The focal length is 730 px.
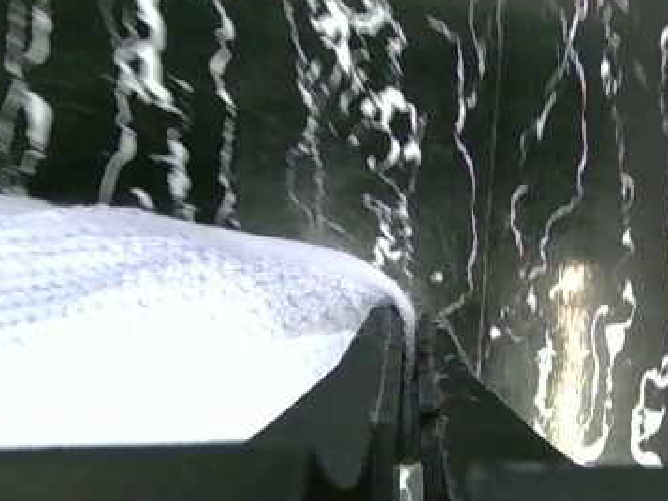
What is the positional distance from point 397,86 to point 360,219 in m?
0.08

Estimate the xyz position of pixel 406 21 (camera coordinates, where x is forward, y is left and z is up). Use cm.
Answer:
(40.6, -4.1, 12.9)

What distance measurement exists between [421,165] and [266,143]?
8.7cm

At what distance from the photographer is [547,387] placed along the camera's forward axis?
434mm

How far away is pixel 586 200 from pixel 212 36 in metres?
0.23

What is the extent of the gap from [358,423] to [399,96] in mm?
341

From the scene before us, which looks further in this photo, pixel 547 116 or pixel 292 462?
pixel 547 116

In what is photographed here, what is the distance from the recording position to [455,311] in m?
0.42

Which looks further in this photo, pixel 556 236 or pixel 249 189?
pixel 556 236

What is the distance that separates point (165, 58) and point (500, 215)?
0.668 ft

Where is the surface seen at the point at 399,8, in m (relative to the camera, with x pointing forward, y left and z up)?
(0.404, -0.037, 0.136)

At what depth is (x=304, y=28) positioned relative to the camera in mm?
398

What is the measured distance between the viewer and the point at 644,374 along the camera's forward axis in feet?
1.45

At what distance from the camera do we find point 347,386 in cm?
10.1

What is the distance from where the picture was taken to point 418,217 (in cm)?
41.5

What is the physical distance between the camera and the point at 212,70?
1.292 feet

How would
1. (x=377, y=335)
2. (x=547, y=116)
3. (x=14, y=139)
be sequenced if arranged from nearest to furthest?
(x=377, y=335) → (x=14, y=139) → (x=547, y=116)

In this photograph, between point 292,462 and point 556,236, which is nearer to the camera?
point 292,462

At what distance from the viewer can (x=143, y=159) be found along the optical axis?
1.289 feet

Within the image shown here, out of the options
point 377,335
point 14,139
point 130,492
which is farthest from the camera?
point 14,139

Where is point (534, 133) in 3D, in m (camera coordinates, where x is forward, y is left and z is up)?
(0.421, -0.119, 0.069)

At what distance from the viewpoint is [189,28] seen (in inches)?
15.38

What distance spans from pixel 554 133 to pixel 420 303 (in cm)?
13.0
